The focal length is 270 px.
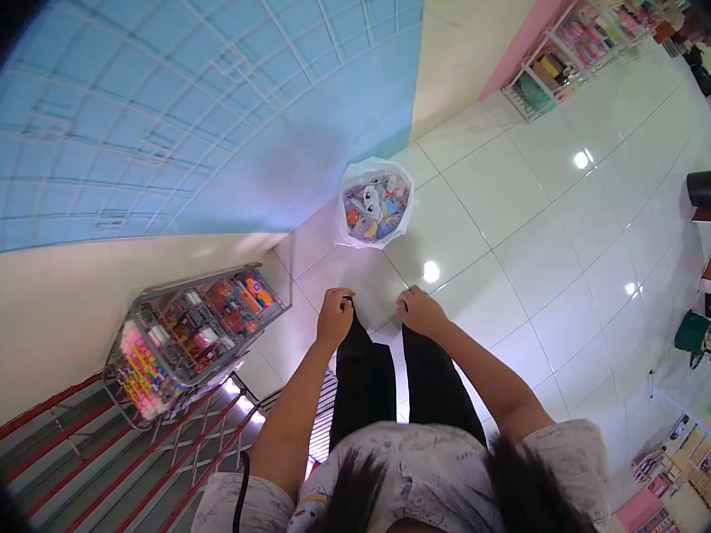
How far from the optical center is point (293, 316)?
124.8 centimetres

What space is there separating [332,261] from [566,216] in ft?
3.720

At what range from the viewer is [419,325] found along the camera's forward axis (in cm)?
51.3

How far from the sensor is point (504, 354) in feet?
3.668

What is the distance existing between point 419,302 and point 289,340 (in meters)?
0.903

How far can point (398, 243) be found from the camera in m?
1.147

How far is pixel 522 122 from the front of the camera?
37.59 inches

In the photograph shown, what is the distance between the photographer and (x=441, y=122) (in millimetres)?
1027

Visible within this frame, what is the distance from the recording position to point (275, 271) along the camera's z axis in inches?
47.95

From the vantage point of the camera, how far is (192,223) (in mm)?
515

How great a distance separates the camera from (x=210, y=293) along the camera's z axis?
0.942 meters

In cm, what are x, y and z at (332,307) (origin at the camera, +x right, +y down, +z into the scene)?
(-4.7, 8.2, 55.1)

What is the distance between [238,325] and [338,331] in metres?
0.608

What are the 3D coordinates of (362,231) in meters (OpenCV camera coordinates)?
(0.024, -0.127, 0.980)

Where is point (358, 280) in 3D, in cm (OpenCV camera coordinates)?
(1.3, 6.1, 117.3)

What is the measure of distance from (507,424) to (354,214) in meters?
0.831
